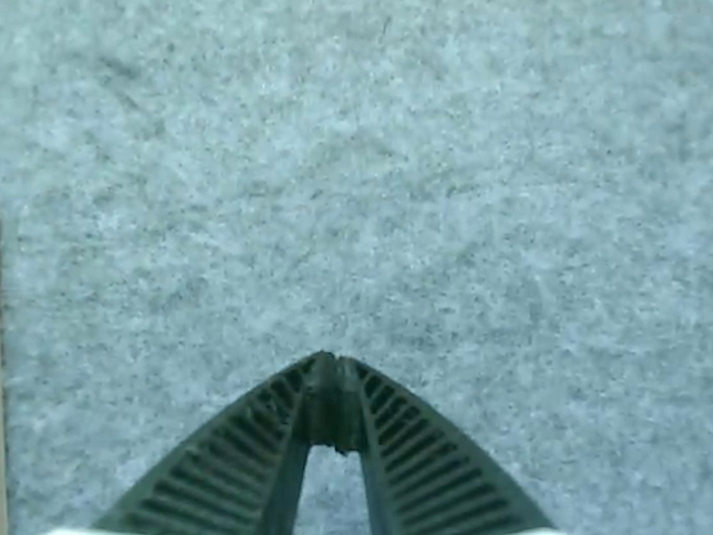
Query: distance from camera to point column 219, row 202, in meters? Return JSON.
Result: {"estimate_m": 0.170}
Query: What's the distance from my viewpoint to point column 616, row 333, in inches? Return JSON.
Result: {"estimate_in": 6.2}
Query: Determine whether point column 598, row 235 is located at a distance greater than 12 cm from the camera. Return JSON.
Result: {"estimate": true}
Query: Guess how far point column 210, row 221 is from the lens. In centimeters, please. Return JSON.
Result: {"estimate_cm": 16.9}
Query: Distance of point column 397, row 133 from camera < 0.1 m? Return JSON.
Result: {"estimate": false}
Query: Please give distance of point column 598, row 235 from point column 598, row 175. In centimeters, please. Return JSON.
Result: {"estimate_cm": 1.9}
